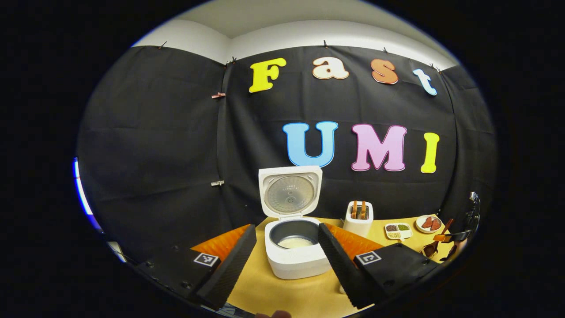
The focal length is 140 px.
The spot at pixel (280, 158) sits 888 millimetres from the camera.
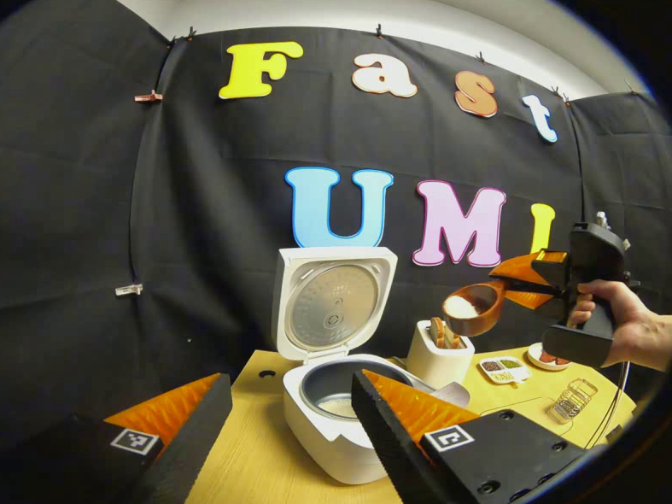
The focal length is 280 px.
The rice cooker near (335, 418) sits 345 millimetres from the camera.
